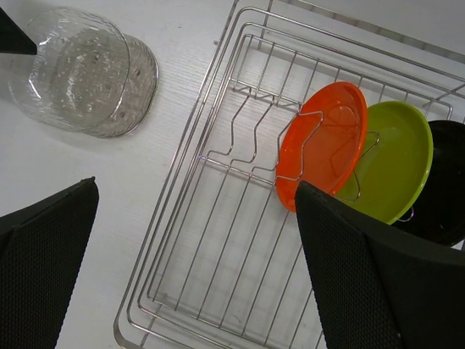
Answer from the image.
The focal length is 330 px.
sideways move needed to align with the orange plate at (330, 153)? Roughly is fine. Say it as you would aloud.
Right: thirteen centimetres
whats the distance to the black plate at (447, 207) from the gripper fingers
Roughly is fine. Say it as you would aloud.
Twenty-nine centimetres
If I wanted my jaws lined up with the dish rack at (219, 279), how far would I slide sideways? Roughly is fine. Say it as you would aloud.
Right: two centimetres
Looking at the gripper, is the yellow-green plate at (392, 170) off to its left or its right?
Right
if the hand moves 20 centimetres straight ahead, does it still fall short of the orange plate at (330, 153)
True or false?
False
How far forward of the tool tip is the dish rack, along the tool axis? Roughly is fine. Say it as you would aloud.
Six centimetres
